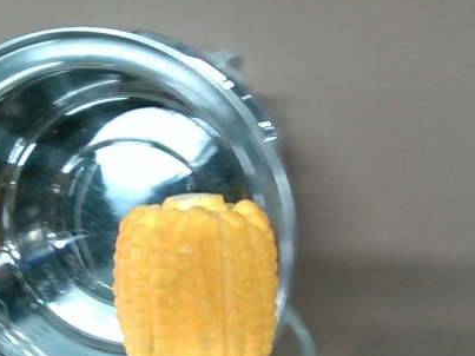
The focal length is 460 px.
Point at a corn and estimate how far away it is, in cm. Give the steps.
Pixel: (195, 256)
Edges: (125, 349), (270, 349)
Size in pixels = 270 - 125 = 145 px
Physical size: about 4.2 cm
Distance = focal length * physical size / size in pixels = 460 * 4.2 / 145 = 13.3 cm
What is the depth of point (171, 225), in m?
0.125
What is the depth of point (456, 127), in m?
0.364
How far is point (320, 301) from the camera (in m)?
0.389
